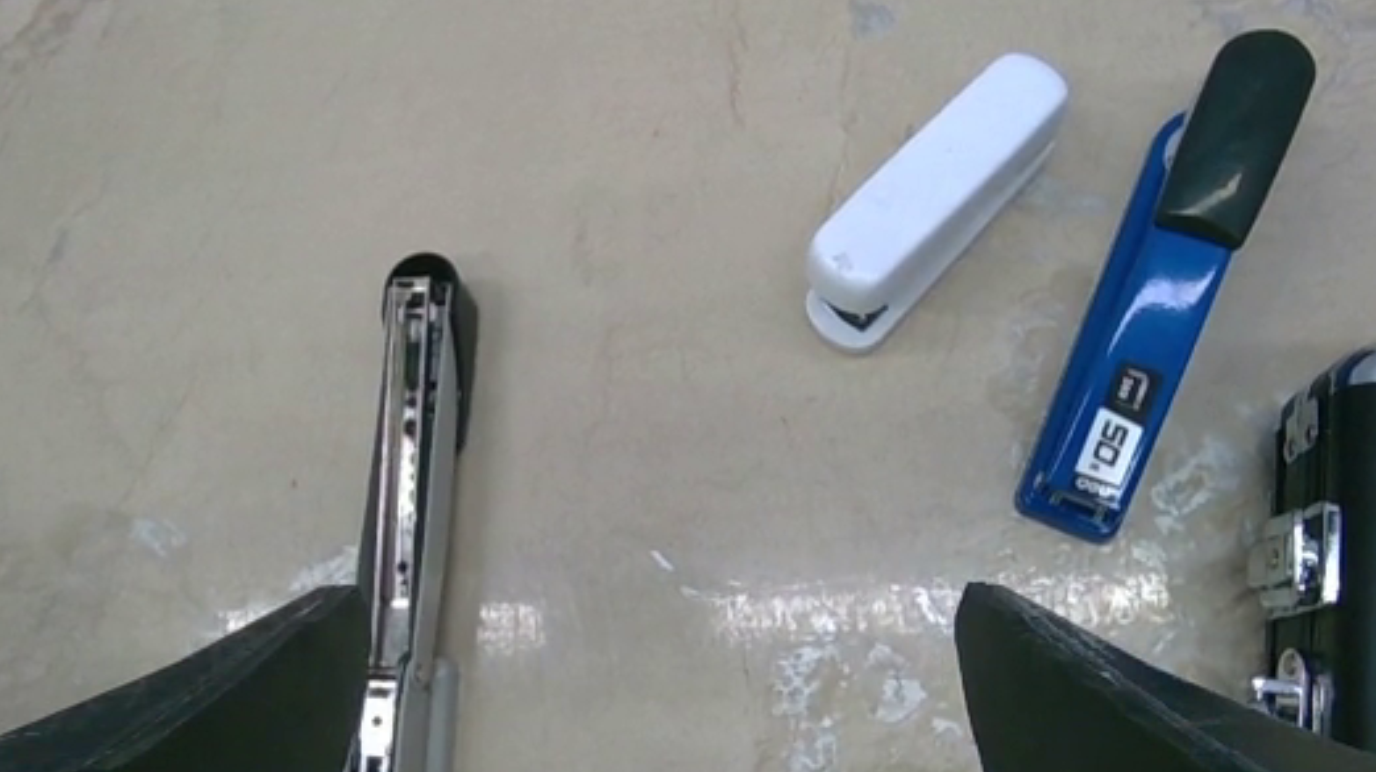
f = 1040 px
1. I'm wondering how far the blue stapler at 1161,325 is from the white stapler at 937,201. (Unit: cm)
7.4
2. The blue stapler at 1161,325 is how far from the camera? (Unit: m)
0.293
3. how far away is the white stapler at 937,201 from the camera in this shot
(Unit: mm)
311
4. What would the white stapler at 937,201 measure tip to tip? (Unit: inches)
4.3
